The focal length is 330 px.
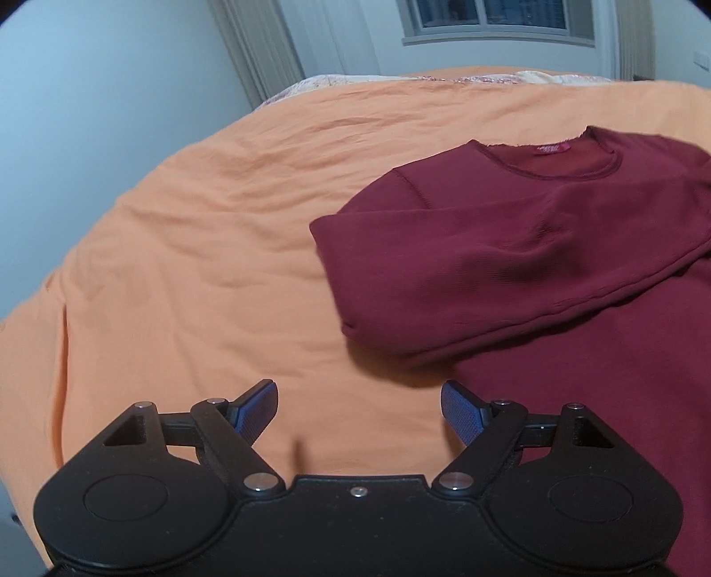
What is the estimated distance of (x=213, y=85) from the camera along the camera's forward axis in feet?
5.472

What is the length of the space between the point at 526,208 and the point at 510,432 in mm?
212

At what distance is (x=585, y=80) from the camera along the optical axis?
461 millimetres

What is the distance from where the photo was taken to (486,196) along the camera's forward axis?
0.261 metres

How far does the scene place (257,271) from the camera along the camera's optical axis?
0.286m

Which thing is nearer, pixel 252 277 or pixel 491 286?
pixel 491 286

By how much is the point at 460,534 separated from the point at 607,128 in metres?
0.511

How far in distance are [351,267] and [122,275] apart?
1.033 ft

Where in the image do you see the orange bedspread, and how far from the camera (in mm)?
(200, 231), 369 mm

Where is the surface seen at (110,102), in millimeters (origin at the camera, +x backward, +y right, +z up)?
(-1067, -1243, 1014)

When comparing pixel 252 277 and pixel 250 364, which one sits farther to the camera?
pixel 252 277

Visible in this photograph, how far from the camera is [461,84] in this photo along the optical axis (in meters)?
0.479

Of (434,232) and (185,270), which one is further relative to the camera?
(185,270)

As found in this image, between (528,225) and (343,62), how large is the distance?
2.239m

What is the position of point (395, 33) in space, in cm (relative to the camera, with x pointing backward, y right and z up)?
(-159.6, 22.9, 174.4)

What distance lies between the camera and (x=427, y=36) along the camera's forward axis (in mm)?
1583

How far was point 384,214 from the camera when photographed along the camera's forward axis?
25.3cm

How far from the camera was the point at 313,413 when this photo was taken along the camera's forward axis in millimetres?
183
